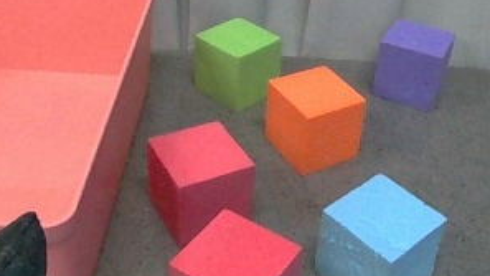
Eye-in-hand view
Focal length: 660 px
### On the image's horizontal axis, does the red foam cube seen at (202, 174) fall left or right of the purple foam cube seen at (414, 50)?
left

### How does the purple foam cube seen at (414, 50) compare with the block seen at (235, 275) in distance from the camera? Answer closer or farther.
farther

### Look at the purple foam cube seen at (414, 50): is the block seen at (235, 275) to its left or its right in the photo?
left

